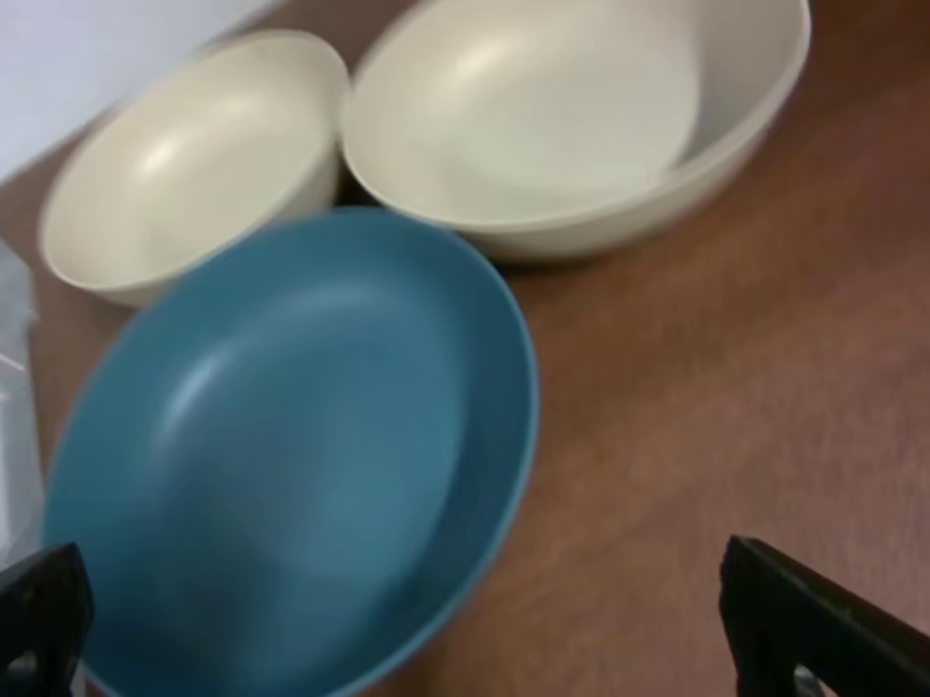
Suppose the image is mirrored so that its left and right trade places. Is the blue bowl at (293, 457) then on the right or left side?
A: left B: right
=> B
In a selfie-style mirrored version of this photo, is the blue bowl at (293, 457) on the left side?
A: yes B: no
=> B
